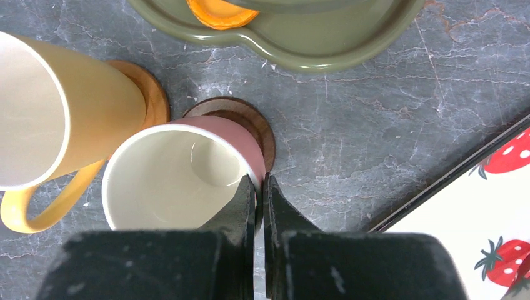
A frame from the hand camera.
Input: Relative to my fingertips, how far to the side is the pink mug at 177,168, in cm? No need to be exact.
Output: left by 6
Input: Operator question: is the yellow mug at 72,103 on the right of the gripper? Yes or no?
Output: No.
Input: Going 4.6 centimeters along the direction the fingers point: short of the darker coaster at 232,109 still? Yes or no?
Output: Yes.
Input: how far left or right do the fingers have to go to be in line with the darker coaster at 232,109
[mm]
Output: left by 25
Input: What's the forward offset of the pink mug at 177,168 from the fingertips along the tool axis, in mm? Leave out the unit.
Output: 28
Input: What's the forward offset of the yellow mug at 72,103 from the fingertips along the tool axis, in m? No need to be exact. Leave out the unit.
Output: 0.02
